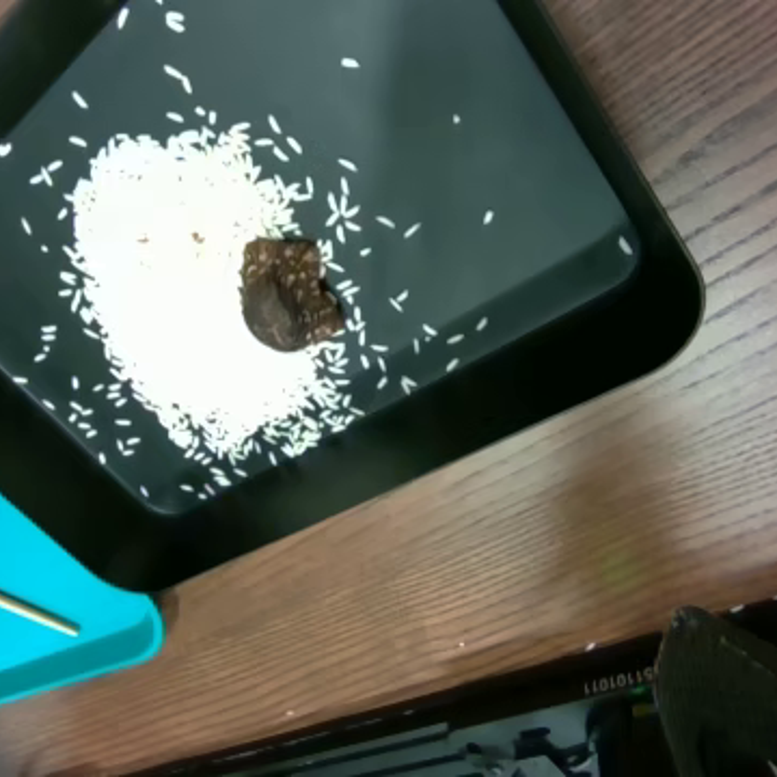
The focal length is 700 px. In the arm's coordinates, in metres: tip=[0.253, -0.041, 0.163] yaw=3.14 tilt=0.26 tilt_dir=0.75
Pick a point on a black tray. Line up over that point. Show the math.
Black tray: pixel (592, 305)
Going straight down, the gripper lands at: (421, 204)
Gap right in the image ≈ 0.061 m
Gap up in the image ≈ -0.031 m
Image right, in the arm's axes = (cos(yaw), sin(yaw)) = (cos(3.14), sin(3.14)) = (-1.000, 0.002)
Image up, in the arm's axes = (-sin(yaw), cos(yaw)) = (-0.002, -1.000)
Move = gap right × image right + gap up × image up = 0.061 × (-1.000, 0.002) + (-0.031) × (-0.002, -1.000) = (-0.061, 0.031) m
Target = tip + move = (0.253, -0.041) + (-0.061, 0.031) = (0.192, -0.010) m
Distance to move = √((-0.061)² + 0.031²) = 0.068 m
Lined up before the move (within 0.02 m)? 0.068 ≥ 0.02, so no
